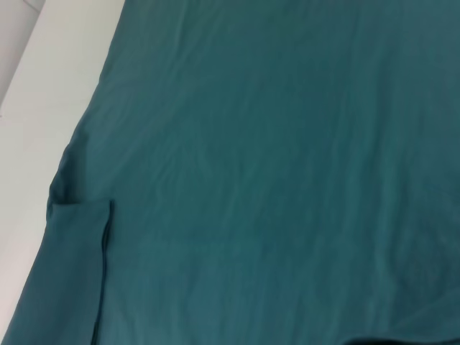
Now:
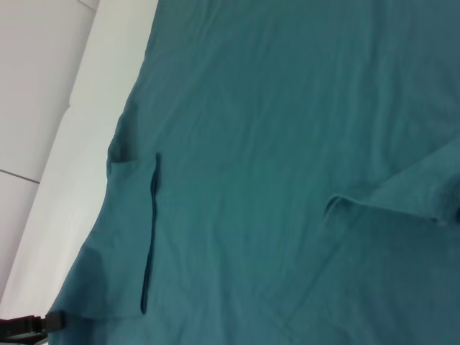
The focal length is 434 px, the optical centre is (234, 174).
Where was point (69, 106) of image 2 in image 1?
[1, 116]
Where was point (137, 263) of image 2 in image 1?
[79, 332]
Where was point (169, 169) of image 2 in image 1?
[125, 223]
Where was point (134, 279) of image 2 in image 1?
out of view
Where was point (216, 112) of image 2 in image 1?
[187, 167]
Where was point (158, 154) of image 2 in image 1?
[112, 201]
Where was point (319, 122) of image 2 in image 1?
[312, 208]
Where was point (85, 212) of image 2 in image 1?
[14, 252]
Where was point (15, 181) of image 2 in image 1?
out of view
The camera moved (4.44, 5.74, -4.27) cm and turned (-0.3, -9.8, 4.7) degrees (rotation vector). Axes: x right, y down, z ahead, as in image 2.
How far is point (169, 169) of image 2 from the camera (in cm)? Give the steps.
Same point in image 1: (125, 223)
Lens distortion: small
With the camera's turn undone = (125, 223) rotated by (0.3, 9.8, -4.7) degrees = (205, 225)
Shift in y = 225 - 169 = 56 px
Pixels from centre = 225 - 174 = 51 px
Depth = (focal length * move down - pixels from centre * move ahead) / shift = (434 * 5.74 - 51 * (-4.27)) / 56 = (2491.16 - (-217.77)) / 56 = 2708.93 / 56 = 48.4 cm
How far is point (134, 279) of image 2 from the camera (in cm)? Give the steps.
Same point in image 1: out of view, so can't triangulate
Depth by eye ≈ 46.6 cm
